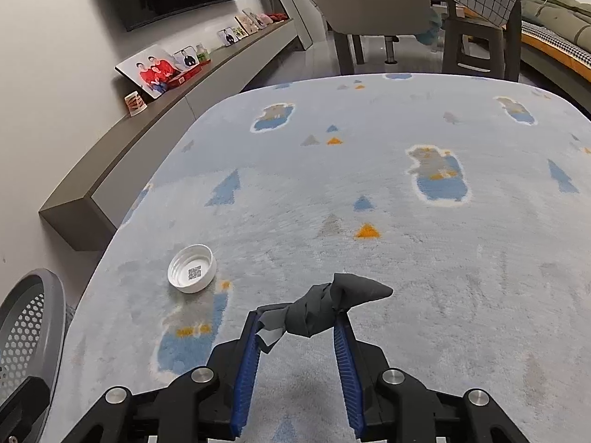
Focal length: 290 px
**Question:** Jaw opening for the small round white plastic lid (millimetres)?
**Answer:** I'd put it at 41 mm.

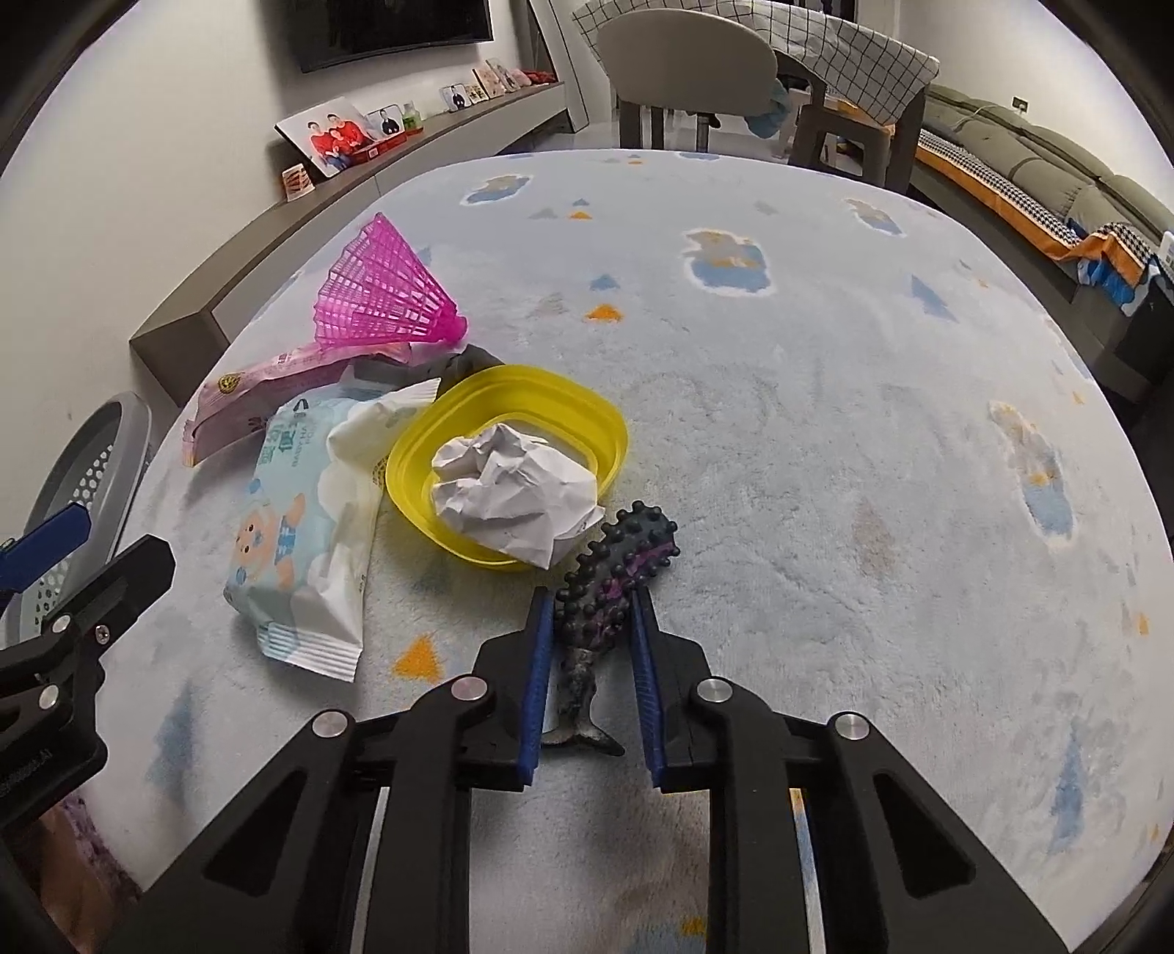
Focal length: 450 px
**Question:** Jaw opening for the paper at (507, 492) (millimetres)?
**Answer:** I'd put it at 33 mm.

